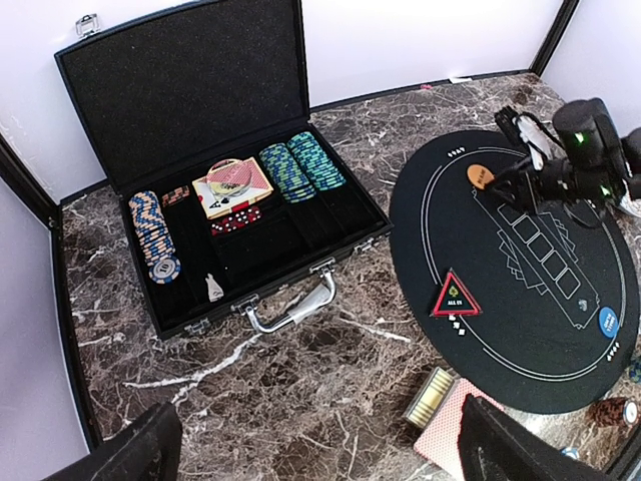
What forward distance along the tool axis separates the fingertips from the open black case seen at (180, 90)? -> 35 cm
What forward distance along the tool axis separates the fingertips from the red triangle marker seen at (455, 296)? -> 27 cm
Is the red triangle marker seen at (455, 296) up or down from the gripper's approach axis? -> down
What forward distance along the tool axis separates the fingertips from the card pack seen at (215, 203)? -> 33 cm
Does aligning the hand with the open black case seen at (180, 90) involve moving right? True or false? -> false
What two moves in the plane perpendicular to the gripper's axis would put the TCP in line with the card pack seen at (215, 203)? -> left: 12 cm, down: 4 cm
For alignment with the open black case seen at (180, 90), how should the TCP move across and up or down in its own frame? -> left: 16 cm, up: 10 cm
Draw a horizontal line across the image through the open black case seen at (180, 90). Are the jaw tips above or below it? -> below
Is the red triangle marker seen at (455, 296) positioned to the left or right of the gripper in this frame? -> right
